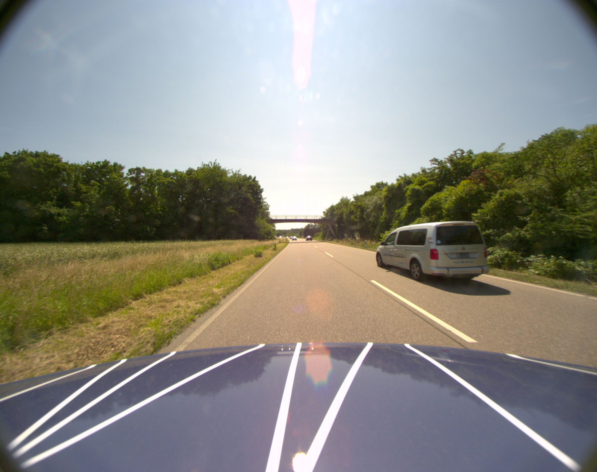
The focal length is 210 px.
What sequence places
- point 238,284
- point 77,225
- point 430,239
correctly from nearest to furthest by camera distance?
1. point 430,239
2. point 238,284
3. point 77,225

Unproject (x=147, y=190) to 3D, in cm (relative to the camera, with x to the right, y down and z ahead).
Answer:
(-2848, -889, 3918)

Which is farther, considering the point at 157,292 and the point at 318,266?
the point at 318,266

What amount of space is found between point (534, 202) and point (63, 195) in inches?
2628

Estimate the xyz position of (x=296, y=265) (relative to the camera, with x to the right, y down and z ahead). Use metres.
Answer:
(-0.16, 1.52, 11.69)

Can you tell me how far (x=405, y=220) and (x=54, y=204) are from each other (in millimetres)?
53188

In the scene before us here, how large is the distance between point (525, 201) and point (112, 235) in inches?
2047

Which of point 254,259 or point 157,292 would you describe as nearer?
point 157,292

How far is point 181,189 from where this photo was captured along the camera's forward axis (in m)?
38.9

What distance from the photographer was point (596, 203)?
700cm

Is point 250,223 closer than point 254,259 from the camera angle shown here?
No

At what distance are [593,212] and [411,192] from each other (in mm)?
15710

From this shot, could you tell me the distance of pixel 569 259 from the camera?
388 cm

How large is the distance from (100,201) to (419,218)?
5149cm

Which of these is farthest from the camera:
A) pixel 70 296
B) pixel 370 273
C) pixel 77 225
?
pixel 77 225

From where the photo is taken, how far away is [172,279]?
277 inches

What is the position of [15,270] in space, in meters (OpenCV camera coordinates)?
(-7.55, 0.86, 5.57)

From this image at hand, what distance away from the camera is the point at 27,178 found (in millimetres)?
33730

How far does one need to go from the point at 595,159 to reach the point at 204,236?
44.3 metres

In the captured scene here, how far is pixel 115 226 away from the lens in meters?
38.7

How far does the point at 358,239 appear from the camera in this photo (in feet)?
110

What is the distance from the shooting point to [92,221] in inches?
1390

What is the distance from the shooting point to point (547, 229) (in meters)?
3.98
